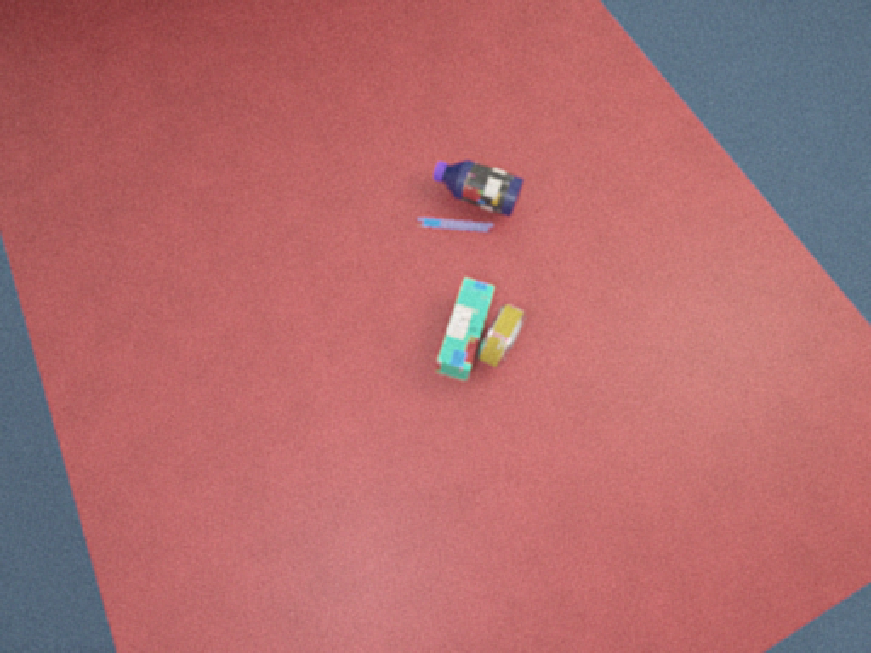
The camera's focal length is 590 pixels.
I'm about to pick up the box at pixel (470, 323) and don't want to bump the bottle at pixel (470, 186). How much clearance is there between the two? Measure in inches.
5.3 inches.
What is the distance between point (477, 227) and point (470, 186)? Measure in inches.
2.6 inches.
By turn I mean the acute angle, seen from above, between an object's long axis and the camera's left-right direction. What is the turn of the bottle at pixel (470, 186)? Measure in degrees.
22°.
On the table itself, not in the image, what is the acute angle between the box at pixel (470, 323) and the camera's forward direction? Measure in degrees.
13°.
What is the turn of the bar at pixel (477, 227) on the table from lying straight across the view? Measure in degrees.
5°.
